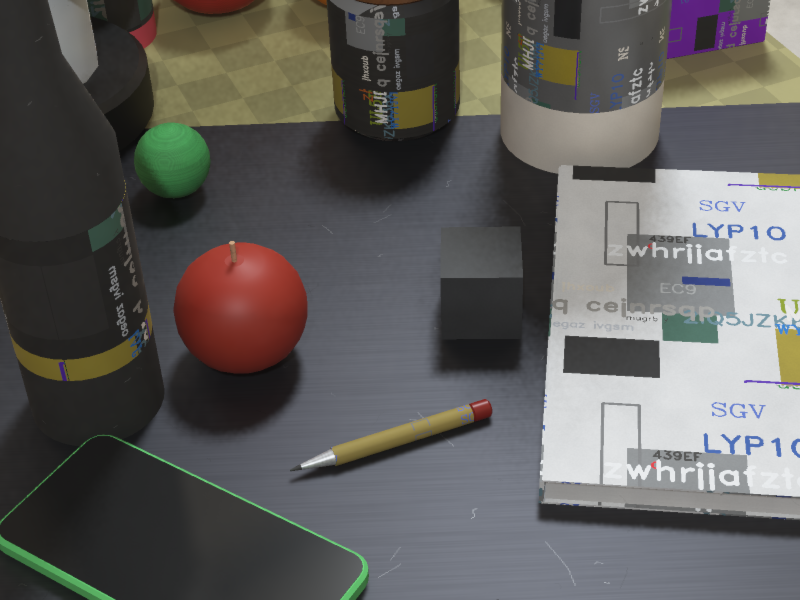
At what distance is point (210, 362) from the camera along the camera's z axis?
2.166 feet

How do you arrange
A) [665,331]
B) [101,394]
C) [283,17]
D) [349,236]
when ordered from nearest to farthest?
[101,394], [665,331], [349,236], [283,17]

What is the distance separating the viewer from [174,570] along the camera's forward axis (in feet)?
1.917

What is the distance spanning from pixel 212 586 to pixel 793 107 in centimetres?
44.7

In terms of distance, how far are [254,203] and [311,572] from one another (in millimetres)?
258

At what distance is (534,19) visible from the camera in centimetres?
73.9

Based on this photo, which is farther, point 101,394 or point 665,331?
point 665,331

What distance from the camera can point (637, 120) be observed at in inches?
30.54

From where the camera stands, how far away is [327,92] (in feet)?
2.822

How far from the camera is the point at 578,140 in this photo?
774mm

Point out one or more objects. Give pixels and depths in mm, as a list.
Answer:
- block (481, 283): 671 mm

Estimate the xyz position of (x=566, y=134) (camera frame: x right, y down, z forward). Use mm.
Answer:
(87, -87, 773)

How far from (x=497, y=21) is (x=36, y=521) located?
457 millimetres

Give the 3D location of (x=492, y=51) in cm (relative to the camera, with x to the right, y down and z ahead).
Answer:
(5.6, -15.0, 88.8)

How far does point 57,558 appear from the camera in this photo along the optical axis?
59.1 cm

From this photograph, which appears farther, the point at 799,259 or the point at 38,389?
the point at 799,259

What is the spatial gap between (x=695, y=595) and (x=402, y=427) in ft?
0.472

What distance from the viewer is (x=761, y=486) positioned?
599mm
